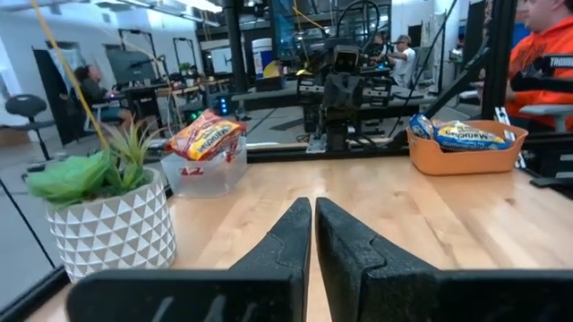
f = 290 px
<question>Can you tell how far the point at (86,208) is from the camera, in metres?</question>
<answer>0.306 m.</answer>
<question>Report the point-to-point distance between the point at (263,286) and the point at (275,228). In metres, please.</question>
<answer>0.045 m.</answer>
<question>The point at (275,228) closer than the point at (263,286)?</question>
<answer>No.</answer>
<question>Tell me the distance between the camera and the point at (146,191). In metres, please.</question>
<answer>0.343 m.</answer>
